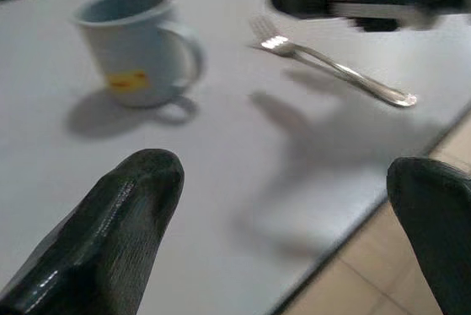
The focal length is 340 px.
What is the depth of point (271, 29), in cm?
37.5
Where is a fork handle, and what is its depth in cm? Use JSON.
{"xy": [399, 99], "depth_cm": 27.1}
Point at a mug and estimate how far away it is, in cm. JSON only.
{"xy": [133, 35], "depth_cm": 24.2}
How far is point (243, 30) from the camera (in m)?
0.379
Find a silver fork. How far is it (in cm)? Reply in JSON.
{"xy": [274, 42], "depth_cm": 35.4}
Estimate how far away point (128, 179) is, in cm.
7.5
